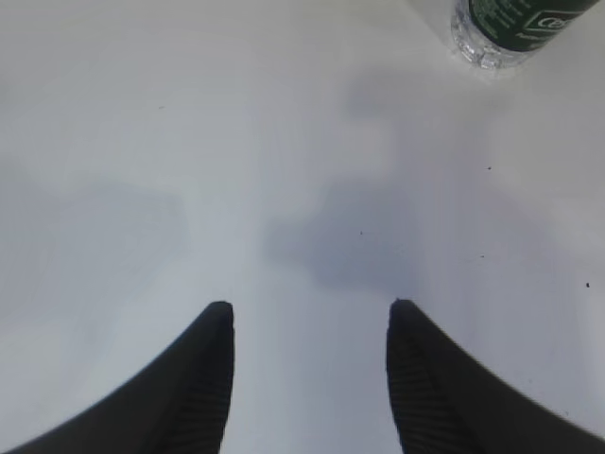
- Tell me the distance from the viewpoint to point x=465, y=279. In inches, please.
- About 11.1 in.
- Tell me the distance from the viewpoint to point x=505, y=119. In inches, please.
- About 12.0 in.
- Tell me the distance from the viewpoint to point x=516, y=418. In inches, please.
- About 2.7 in.
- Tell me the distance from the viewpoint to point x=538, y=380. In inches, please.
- About 10.9 in.
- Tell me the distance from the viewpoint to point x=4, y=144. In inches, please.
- About 10.2 in.
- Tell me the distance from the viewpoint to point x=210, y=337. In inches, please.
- About 3.8 in.
